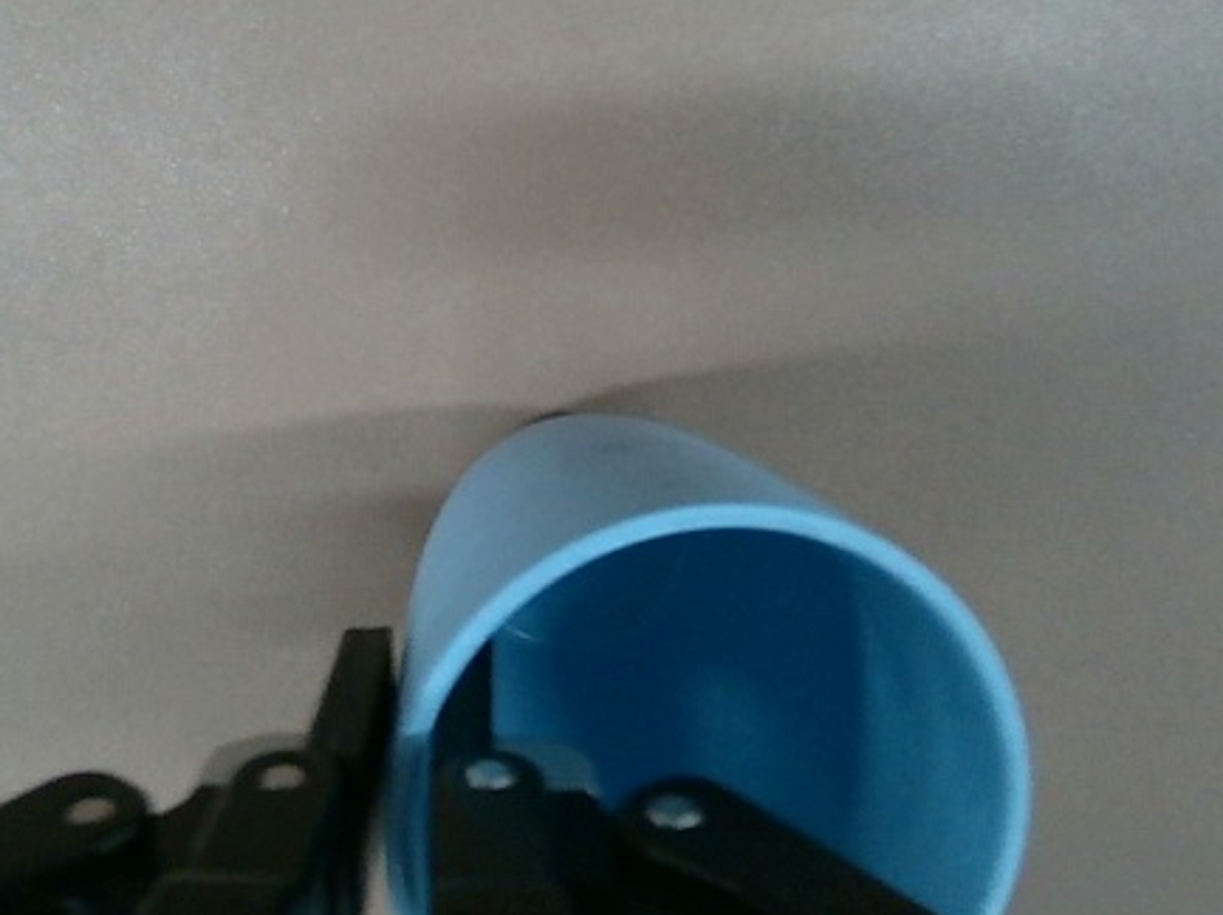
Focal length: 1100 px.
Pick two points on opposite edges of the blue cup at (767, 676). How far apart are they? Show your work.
Physical span ≈ 7.3 cm
Edges: (401, 696), (1002, 664)
Span in the image = √((1002 − 401)² + (696 − 664)²) = 602 px
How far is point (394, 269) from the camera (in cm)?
21.4
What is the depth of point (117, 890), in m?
0.11
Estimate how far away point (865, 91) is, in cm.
21.4
